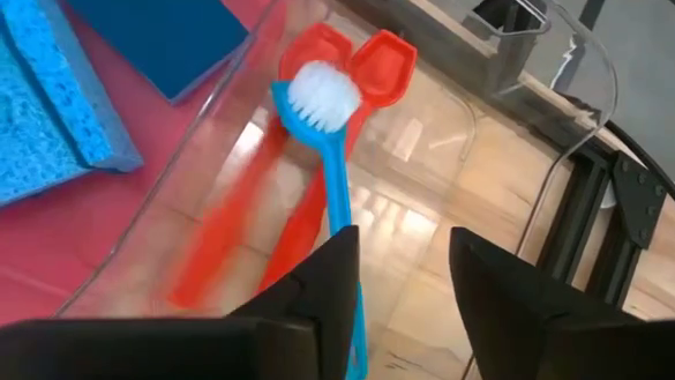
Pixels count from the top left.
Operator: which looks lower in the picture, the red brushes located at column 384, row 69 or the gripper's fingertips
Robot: the gripper's fingertips
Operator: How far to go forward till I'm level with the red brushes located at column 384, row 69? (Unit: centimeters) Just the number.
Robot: 16.2
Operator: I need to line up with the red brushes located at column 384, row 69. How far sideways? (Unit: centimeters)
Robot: left 0.2
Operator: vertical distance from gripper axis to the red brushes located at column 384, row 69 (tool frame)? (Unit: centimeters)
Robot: up 3.5
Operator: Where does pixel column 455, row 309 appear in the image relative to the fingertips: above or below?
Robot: below
